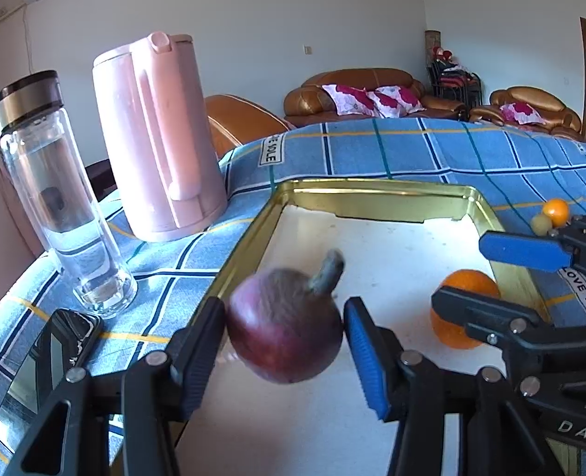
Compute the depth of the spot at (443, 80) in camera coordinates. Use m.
Around 3.074m
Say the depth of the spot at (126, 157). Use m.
Around 0.254m
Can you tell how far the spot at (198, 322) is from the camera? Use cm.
Around 9.6cm
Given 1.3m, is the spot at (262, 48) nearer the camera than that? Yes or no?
No
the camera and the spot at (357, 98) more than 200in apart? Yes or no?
No
